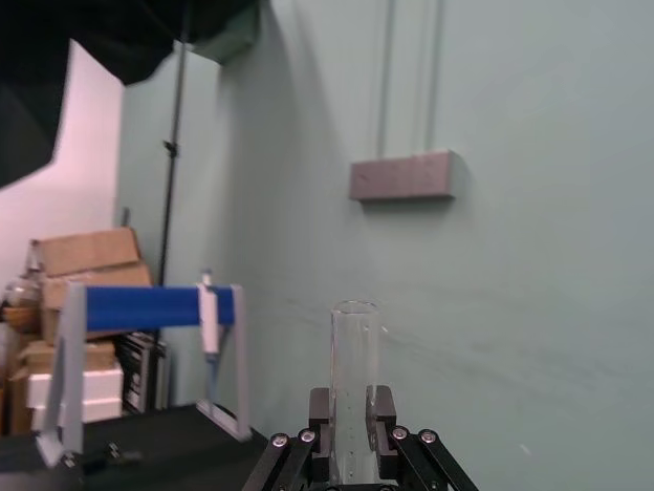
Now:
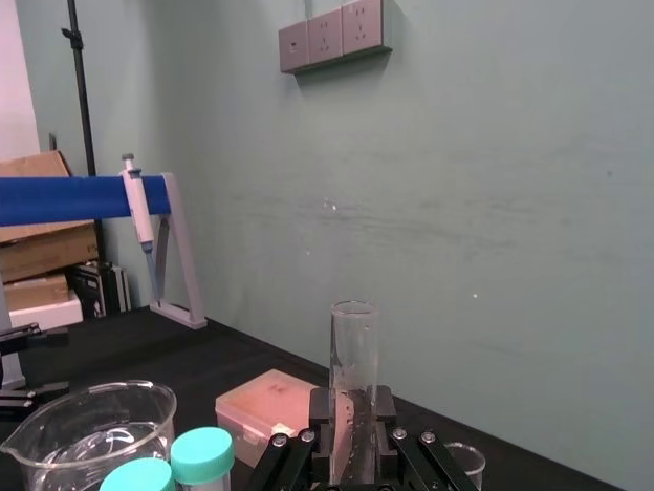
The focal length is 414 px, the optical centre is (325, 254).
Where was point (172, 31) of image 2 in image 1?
[253, 145]
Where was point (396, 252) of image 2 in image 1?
[444, 386]
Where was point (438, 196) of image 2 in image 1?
[491, 340]
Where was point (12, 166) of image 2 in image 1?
[90, 238]
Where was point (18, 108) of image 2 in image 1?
[103, 182]
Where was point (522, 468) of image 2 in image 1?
out of view
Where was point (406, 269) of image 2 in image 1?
[452, 405]
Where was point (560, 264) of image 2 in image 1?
[619, 436]
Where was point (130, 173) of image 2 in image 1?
[207, 288]
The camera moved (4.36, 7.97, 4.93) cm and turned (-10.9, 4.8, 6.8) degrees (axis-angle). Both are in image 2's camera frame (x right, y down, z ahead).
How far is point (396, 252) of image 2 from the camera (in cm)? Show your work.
Same point in image 1: (444, 386)
Lens distortion: small
Corrected for the turn = (444, 386) rotated by (10.9, -4.8, -6.8) degrees = (413, 290)
Disparity in y = 290 - 252 = 38 px
Pixels from centre = 290 - 254 = 36 px
Depth = (focal length · move down - pixels from centre · move ahead) / disparity = (414 · 7.97 - 36 · 4.93) / 38 = (3299.58 - 177.48) / 38 = 3122.1 / 38 = 82.2 cm
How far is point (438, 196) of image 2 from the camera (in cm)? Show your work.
Same point in image 1: (491, 340)
Lens distortion: small
Corrected for the turn = (491, 340) rotated by (10.9, -4.8, -6.8) degrees = (454, 242)
Disparity in y = 242 - 196 = 46 px
Pixels from centre = 242 - 254 = -12 px
Depth = (focal length · move down - pixels from centre · move ahead) / disparity = (414 · 7.97 - (-12) · 4.93) / 46 = (3299.58 - (-59.16)) / 46 = 3358.74 / 46 = 73.0 cm
